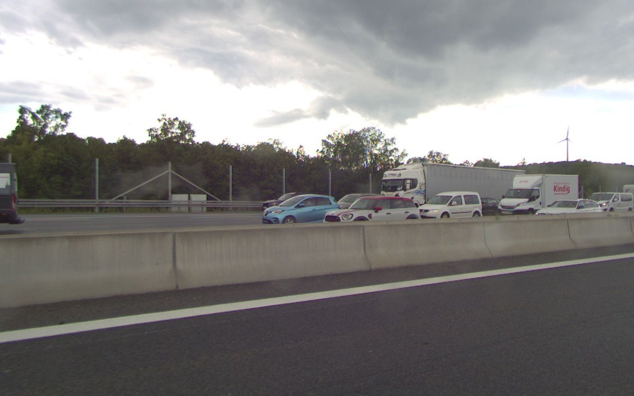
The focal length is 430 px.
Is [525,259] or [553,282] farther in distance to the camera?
[525,259]

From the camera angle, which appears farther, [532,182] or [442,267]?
[532,182]

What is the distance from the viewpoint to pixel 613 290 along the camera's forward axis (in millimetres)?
6477

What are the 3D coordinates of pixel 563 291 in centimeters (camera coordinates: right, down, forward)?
(348, 127, 628)

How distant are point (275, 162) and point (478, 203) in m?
47.1

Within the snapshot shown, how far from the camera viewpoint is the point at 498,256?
29.9ft

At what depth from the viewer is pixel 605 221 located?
42.9 ft

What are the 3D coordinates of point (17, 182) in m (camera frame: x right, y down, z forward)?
(-11.76, -0.56, 16.32)

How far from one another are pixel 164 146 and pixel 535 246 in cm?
6226

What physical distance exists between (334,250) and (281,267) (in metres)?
1.15

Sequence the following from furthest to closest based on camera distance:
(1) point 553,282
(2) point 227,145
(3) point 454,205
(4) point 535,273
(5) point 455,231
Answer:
(2) point 227,145
(3) point 454,205
(5) point 455,231
(4) point 535,273
(1) point 553,282

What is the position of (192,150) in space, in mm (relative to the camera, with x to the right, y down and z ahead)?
(-20258, -7399, 68800)

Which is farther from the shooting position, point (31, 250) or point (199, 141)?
point (199, 141)

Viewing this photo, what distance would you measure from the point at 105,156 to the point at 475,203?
5431cm

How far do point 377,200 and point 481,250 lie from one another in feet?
28.5

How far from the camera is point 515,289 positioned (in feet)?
21.1

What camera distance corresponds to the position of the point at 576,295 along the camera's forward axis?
237 inches

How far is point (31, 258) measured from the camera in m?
5.16

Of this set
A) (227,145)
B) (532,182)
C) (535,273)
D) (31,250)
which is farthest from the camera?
(227,145)

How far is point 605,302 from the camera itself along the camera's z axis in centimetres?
588

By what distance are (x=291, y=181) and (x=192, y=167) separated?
714 inches

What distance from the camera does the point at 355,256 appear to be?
779 centimetres

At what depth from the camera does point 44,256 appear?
17.2 feet
